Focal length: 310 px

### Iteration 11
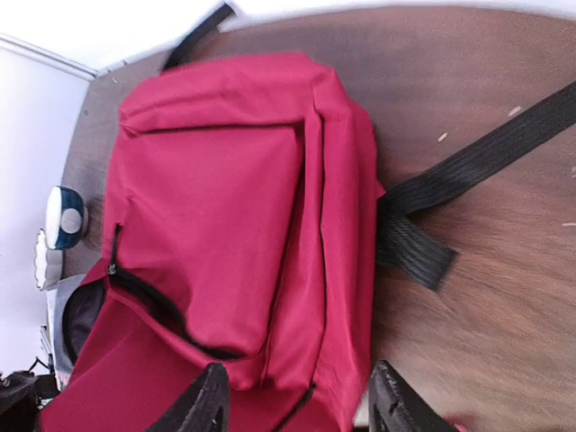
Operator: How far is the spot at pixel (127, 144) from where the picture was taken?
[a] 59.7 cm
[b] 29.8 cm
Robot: b
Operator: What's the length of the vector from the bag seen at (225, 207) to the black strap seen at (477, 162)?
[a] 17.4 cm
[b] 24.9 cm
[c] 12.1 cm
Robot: a

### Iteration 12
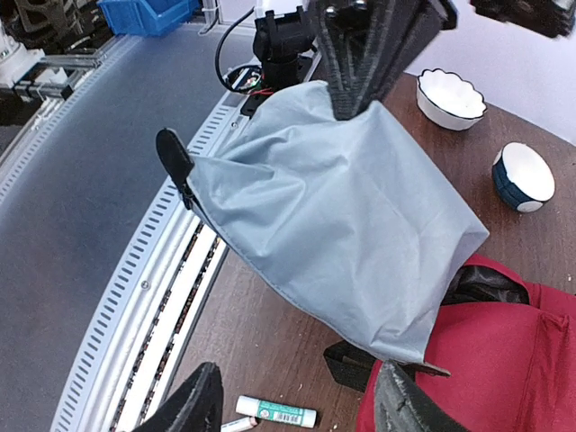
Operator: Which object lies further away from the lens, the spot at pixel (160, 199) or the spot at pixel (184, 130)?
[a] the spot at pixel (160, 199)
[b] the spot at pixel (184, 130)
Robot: b
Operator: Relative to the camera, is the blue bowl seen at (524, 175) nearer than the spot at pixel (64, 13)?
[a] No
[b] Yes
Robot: b
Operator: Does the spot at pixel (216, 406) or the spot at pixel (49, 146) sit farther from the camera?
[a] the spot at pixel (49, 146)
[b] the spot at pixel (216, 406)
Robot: a

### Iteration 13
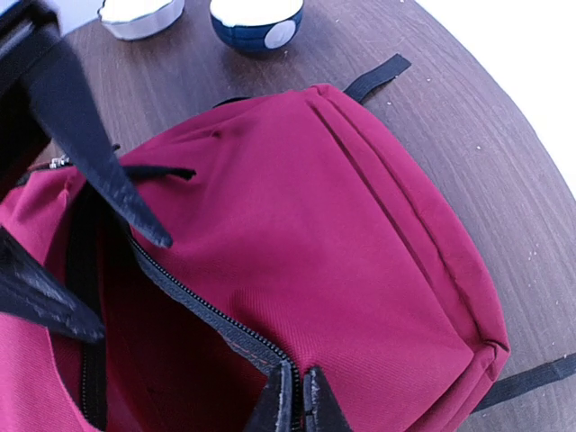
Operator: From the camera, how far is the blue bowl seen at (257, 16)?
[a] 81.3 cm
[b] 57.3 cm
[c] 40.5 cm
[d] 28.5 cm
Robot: d
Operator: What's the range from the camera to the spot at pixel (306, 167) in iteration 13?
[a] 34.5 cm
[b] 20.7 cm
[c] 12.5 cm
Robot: b

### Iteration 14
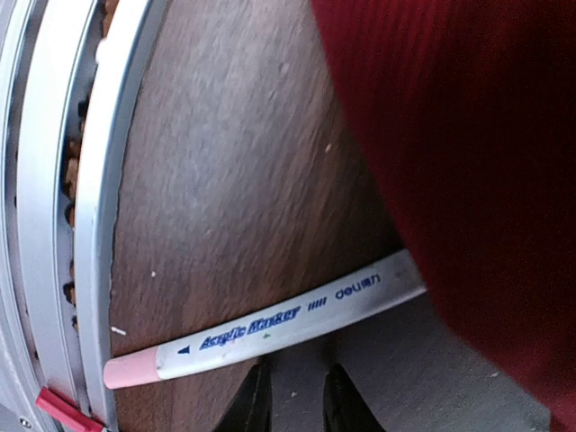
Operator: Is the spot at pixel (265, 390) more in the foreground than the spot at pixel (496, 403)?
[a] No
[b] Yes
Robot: b
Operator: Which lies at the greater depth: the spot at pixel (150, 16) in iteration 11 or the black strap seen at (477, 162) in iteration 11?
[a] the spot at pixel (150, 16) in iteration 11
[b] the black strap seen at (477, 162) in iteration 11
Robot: a
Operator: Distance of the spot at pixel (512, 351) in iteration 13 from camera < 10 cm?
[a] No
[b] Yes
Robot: a

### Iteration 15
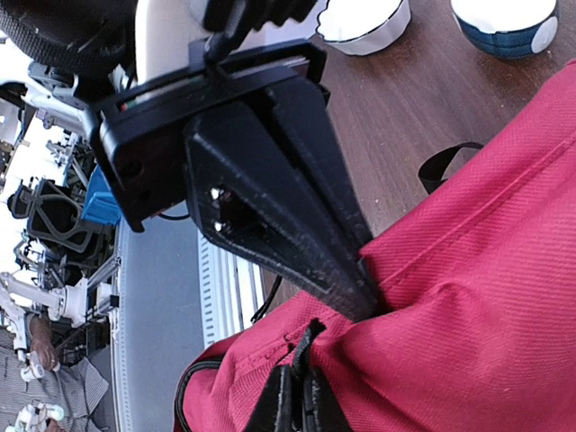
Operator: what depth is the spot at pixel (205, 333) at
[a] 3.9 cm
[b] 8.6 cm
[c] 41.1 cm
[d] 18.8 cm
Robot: c
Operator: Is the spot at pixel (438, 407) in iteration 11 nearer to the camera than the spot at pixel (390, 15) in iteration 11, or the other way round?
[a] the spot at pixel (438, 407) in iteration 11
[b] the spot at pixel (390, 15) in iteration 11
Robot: a
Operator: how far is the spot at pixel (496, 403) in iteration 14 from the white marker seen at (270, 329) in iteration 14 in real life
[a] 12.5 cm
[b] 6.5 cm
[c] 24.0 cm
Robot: a
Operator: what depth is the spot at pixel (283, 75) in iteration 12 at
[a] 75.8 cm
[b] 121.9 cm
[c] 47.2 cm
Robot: c
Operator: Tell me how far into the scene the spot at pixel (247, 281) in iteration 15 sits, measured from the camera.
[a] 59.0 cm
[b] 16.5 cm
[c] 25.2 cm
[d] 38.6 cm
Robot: d
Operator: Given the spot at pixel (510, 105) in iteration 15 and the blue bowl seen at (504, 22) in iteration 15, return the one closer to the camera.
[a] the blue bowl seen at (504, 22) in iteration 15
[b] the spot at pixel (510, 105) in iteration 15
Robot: a
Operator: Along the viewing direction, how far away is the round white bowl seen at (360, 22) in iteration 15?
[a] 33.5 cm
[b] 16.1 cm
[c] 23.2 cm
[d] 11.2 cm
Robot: a
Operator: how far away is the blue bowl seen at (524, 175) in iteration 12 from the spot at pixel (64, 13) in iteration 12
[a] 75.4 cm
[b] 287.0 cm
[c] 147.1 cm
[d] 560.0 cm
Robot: b
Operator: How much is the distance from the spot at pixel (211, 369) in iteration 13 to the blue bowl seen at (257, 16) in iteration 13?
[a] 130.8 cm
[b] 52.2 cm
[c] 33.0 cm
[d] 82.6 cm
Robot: c
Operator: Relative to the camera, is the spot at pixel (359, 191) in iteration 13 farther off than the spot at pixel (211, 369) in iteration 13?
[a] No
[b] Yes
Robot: b
